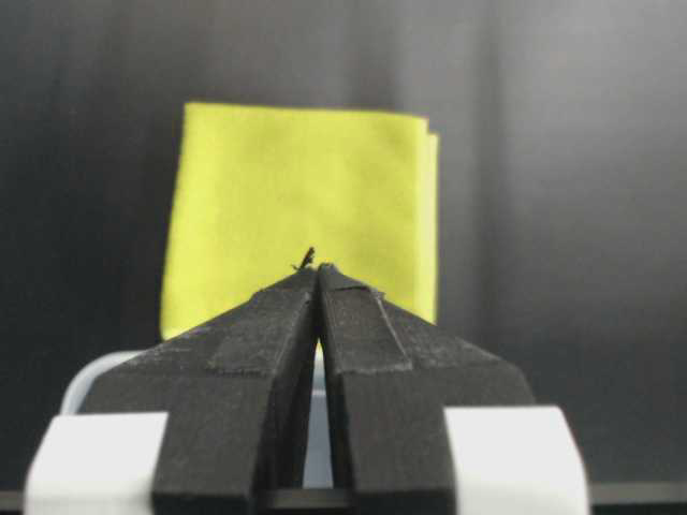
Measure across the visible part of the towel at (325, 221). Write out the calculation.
Actual size ≈ 15.5 cm
Endpoints: (169, 220), (436, 223)
Apparent size = sqrt((436 - 169)^2 + (223 - 220)^2) = 267 px
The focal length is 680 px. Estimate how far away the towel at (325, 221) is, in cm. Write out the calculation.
Depth = focal length * actual size / apparent size = 680 * 15.5 / 267 = 39.5 cm
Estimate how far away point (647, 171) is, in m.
0.419
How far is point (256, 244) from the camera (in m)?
0.391
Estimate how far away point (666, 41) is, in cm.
44.1
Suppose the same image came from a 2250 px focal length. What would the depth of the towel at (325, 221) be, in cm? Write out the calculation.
Depth = focal length * actual size / apparent size = 2250 * 15.5 / 267 = 130.6 cm
